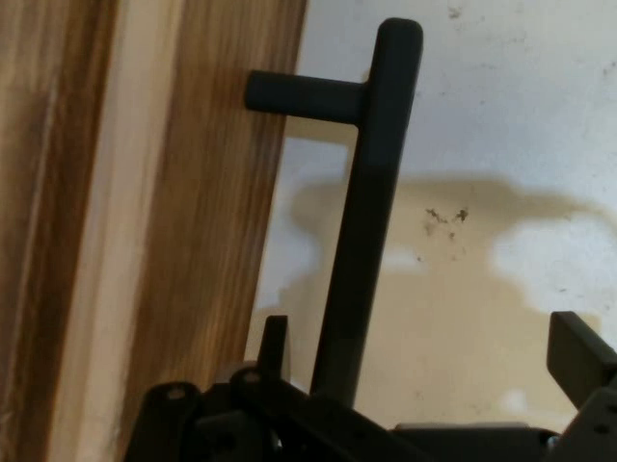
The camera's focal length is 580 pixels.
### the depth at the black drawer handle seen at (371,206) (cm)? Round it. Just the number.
19

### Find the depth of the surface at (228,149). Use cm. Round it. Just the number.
20

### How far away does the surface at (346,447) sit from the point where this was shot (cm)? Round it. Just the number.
10

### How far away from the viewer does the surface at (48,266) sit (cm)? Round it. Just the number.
15

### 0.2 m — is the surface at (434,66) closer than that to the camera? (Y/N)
N

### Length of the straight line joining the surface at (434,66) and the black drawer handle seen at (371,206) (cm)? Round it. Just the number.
9

